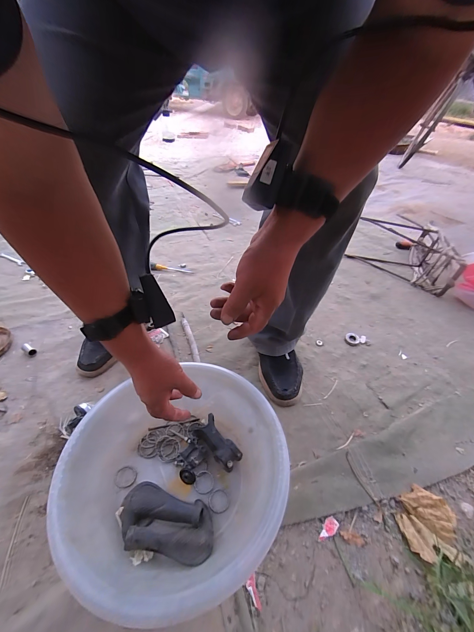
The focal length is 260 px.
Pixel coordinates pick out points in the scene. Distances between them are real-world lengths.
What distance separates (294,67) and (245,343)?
56.4cm

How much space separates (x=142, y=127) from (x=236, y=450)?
0.564 metres

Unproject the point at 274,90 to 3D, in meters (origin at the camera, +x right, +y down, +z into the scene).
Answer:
(0.056, -0.337, 0.391)

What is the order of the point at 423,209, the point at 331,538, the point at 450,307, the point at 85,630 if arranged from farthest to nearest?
1. the point at 423,209
2. the point at 450,307
3. the point at 331,538
4. the point at 85,630

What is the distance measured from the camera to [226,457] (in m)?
0.467

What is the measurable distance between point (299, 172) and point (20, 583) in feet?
2.162

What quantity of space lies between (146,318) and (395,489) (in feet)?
1.755

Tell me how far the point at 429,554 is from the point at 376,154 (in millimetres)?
571

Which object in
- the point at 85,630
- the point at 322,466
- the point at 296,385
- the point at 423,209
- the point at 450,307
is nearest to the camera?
the point at 85,630

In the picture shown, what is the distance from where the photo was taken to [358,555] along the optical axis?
41.3cm

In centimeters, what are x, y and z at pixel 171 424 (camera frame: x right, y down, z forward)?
(-13.4, 22.2, 53.5)

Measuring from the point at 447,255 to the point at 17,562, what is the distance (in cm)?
129.7

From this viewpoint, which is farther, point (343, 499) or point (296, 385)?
point (296, 385)

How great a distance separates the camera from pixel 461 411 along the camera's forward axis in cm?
59.2

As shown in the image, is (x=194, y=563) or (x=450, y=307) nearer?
(x=194, y=563)

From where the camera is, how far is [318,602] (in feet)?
1.226

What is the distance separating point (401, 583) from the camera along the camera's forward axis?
1.278ft

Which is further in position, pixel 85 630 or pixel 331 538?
pixel 331 538

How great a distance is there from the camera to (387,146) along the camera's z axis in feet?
0.880

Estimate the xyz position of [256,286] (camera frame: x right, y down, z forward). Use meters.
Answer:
(0.023, -0.034, 0.304)

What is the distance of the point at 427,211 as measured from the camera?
1.609m

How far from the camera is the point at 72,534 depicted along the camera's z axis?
333 millimetres

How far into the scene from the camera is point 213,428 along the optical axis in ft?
1.617
